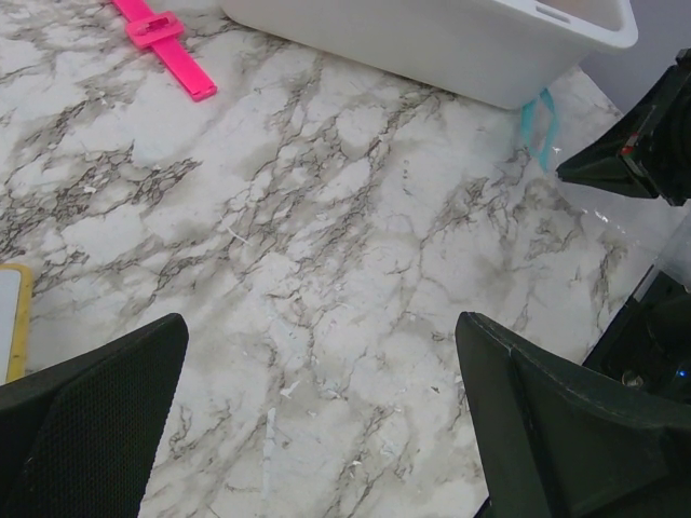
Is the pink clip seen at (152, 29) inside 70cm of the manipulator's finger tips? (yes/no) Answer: yes
